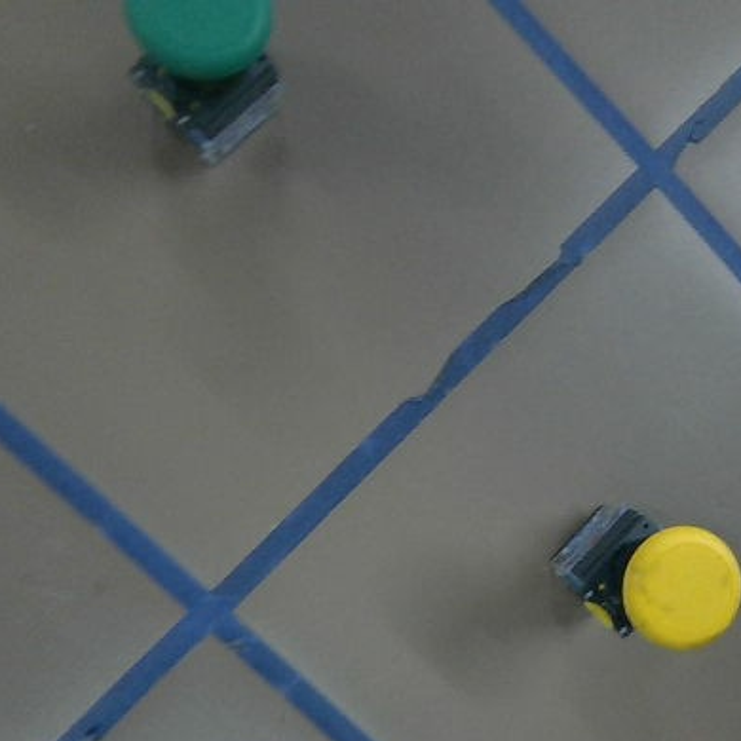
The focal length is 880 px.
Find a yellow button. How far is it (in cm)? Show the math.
Location: (683, 584)
Endpoints: (683, 527), (683, 648)
Apparent span = 648 - 527 = 121 px
True span ≈ 3.7 cm
Distance = focal length * true span / apparent span = 880 * 3.7 / 121 = 26.9 cm
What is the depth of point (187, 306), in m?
0.31
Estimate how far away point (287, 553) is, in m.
0.32
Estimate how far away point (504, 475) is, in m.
0.34
